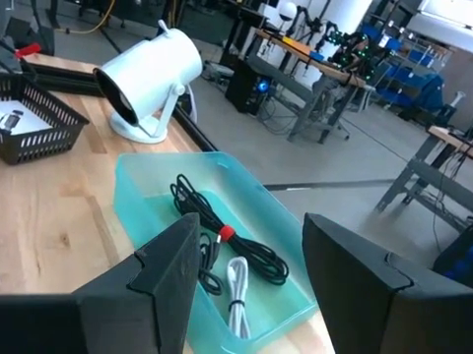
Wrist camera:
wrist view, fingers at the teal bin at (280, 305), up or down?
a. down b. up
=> a.
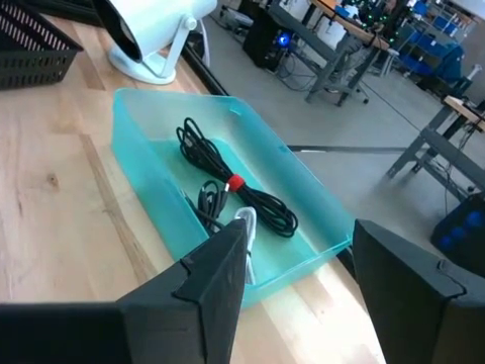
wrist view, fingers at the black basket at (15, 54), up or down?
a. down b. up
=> b.
